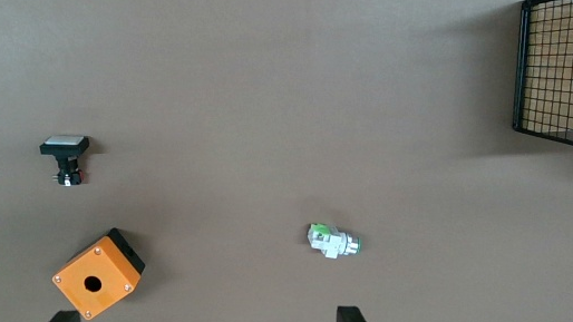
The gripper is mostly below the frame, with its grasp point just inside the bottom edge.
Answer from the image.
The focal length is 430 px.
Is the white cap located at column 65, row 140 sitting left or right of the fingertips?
Left
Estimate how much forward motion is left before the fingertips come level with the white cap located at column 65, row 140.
About 0.379 metres
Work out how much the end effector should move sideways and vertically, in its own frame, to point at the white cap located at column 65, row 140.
Left 0.207 metres, up 0.047 metres
